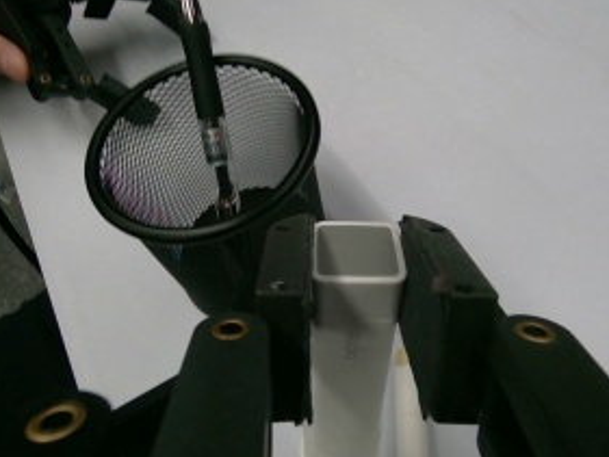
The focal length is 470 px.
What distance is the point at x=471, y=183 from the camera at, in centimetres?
around 26.4 centimetres
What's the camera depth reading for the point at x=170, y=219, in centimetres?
around 20.4 centimetres
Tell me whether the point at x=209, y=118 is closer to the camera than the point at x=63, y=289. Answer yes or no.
yes
